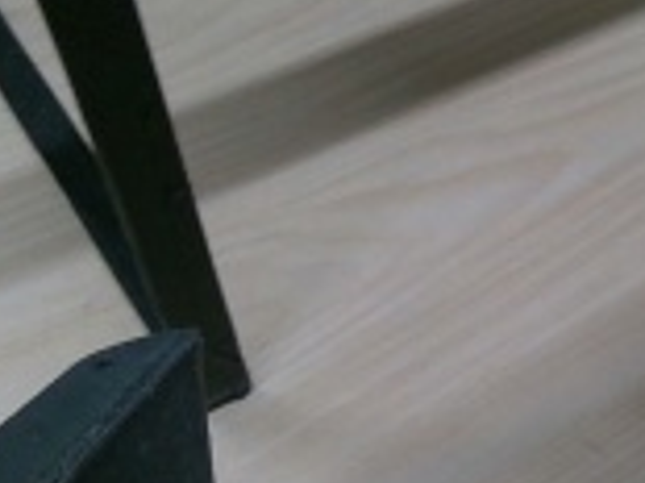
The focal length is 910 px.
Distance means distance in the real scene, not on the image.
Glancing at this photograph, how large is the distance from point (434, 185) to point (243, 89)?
70mm

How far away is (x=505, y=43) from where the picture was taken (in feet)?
0.948

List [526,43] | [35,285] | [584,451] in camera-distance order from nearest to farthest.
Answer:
1. [584,451]
2. [35,285]
3. [526,43]

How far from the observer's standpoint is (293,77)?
0.282 m

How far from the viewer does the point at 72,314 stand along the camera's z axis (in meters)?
0.220

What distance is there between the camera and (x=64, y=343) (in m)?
0.214

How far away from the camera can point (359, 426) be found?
18.9 cm

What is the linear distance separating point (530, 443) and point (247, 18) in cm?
18.2

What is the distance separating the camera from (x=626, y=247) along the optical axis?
21.8 cm

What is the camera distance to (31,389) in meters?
0.205

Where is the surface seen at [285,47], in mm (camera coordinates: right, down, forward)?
(-10, -59, 294)

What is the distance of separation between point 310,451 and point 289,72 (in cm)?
13.5

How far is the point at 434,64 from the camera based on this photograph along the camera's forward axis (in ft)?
0.927

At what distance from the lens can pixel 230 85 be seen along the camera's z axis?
282 mm

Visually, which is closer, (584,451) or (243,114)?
(584,451)

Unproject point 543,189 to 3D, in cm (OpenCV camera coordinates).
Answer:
(5.9, -1.4, 23.7)

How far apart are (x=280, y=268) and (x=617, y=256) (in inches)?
3.26

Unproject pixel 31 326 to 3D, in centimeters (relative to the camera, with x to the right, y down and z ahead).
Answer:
(-6.4, 2.0, 21.8)

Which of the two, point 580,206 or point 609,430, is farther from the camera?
point 580,206

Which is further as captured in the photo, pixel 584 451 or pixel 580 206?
pixel 580 206

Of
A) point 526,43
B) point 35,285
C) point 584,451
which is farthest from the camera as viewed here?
point 526,43

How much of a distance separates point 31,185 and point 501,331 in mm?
130

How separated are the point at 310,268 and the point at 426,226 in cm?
3.2
